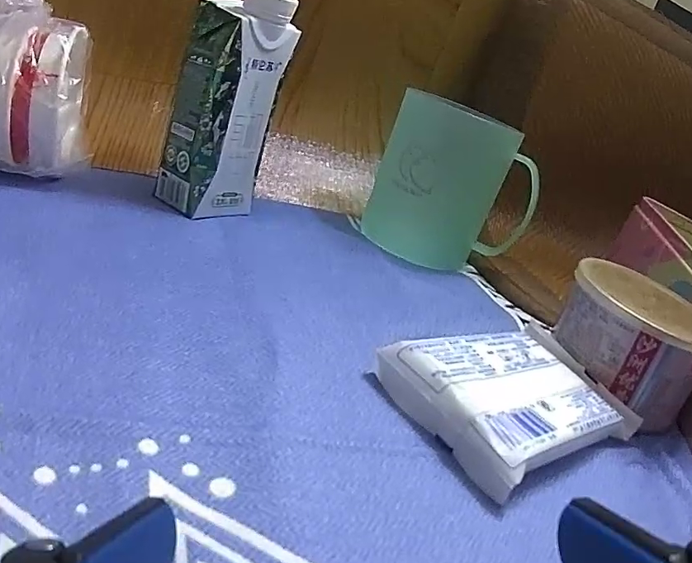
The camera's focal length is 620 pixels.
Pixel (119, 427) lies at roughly 0.169 metres from the camera.
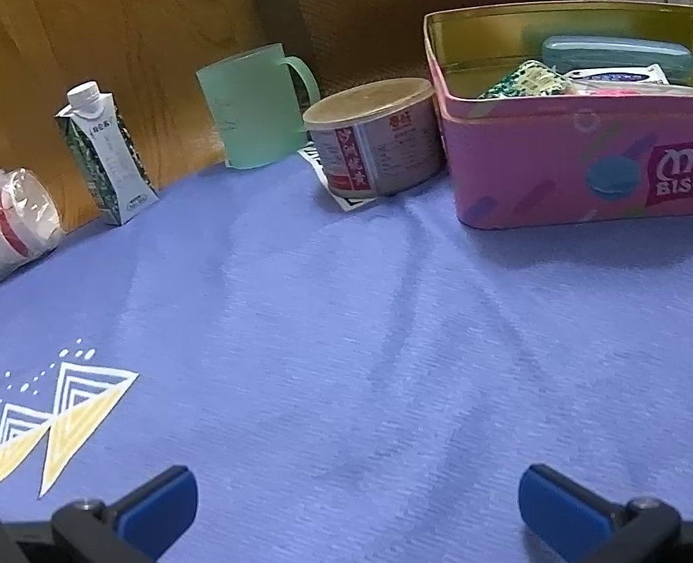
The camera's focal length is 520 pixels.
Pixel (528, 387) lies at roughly 0.171 metres from the camera.
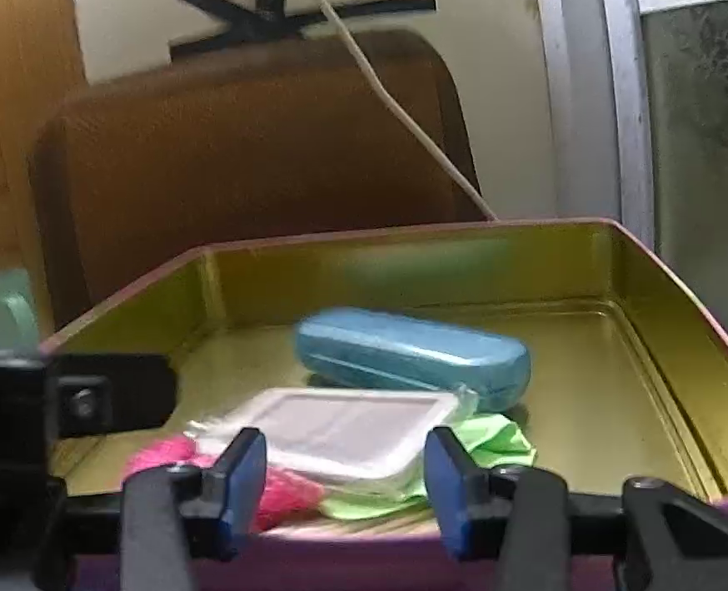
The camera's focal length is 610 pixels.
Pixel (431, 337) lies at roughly 0.300 metres from the camera.
